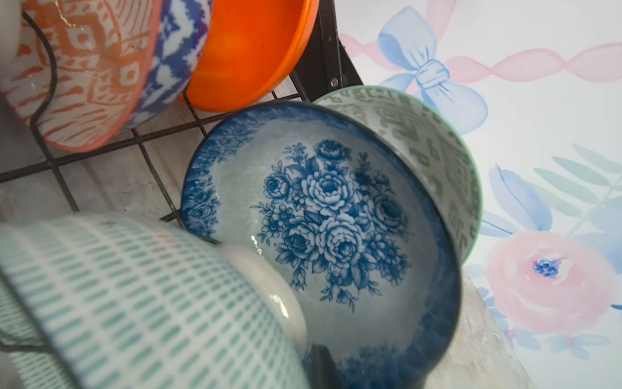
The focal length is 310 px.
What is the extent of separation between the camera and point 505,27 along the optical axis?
0.964 ft

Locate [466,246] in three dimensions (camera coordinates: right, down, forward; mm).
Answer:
(83, 26, 173)

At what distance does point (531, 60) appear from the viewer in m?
0.298

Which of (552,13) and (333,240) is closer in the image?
(333,240)

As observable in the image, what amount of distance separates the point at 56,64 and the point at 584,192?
442 mm

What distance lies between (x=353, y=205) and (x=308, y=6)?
0.091 meters

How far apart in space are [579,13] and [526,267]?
0.257 metres

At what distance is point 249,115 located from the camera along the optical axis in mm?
121

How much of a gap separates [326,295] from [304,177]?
0.061 m

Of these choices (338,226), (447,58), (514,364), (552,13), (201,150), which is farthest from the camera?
(514,364)

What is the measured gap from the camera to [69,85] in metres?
0.129

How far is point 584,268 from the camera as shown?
365 mm

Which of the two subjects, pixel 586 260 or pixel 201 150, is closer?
pixel 201 150

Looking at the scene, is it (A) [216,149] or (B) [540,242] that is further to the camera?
(B) [540,242]

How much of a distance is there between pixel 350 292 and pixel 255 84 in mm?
116

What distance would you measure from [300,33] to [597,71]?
0.291 m

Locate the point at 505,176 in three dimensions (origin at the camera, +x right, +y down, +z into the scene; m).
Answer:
(0.213, -0.019, 0.354)

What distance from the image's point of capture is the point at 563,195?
13.36 inches

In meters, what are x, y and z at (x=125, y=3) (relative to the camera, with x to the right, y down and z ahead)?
(-0.089, -0.086, 0.139)

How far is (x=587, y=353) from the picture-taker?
16.08 inches

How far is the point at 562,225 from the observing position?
354 millimetres

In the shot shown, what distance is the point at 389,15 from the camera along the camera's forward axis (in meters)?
0.326

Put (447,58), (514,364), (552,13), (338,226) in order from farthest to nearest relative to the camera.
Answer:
(514,364), (447,58), (552,13), (338,226)
